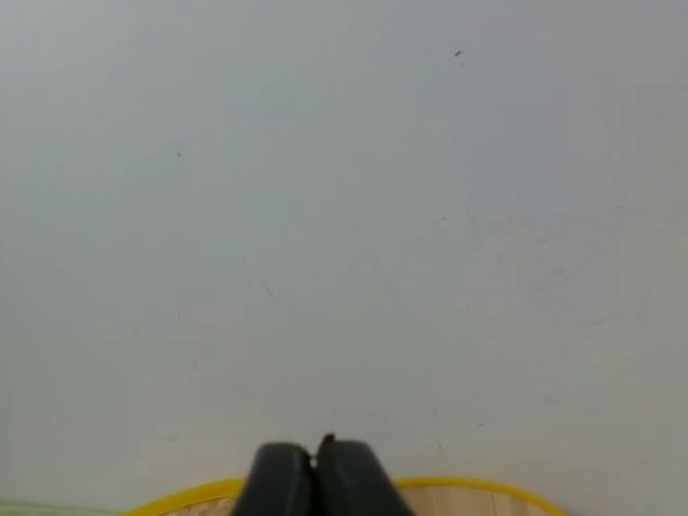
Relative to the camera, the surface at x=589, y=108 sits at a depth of 65.0 cm.
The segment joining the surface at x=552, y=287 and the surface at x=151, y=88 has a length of 36.8 cm.
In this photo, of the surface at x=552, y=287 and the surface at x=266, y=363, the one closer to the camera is the surface at x=552, y=287.
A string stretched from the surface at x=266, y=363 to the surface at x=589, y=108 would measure 35.4 cm.
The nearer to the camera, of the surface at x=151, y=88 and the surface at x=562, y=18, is the surface at x=562, y=18.
